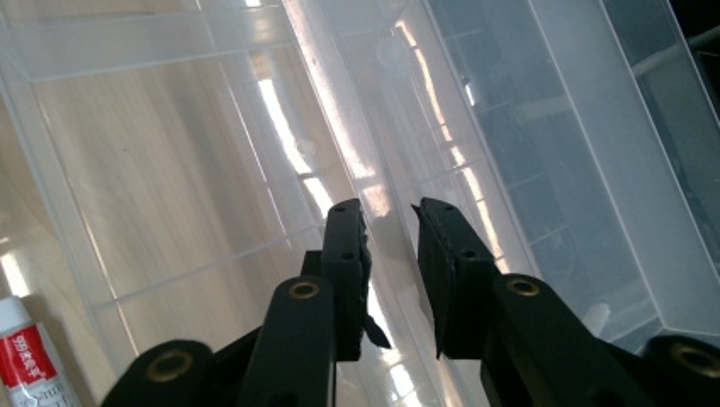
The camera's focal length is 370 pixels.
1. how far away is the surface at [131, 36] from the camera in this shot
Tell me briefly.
That's 25.3 centimetres.
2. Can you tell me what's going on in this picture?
A black two-fingered gripper is held over a clear plastic container with compartments, with a red-and-white tube off to the left on a wood-grain surface.
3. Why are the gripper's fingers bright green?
The gripper's fingers are actually black.
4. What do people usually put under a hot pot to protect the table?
A trivet
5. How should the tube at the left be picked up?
Gently around its body, without squeezing hard.
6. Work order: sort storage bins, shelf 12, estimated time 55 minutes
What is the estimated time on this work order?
55 minutes
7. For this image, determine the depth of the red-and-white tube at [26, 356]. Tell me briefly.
I'd say 18.6 centimetres.
